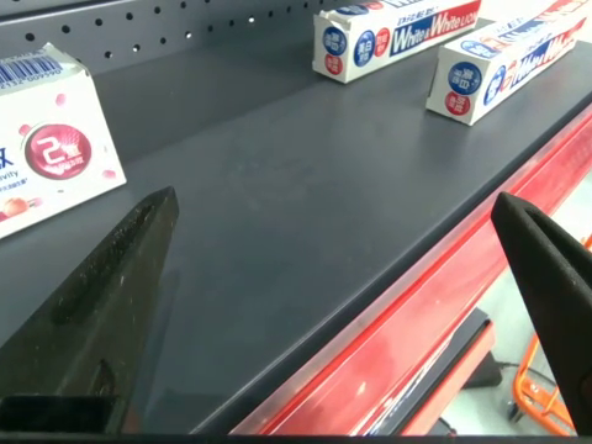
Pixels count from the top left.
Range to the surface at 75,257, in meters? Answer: 0.196 meters
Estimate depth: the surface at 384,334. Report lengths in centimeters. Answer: 17.8 centimeters
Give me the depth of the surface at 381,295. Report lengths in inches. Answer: 7.0 inches
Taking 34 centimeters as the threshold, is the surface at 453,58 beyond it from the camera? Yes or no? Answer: no
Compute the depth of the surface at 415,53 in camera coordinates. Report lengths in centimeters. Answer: 37.4 centimeters
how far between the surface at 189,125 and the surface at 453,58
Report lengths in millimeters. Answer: 183 millimeters
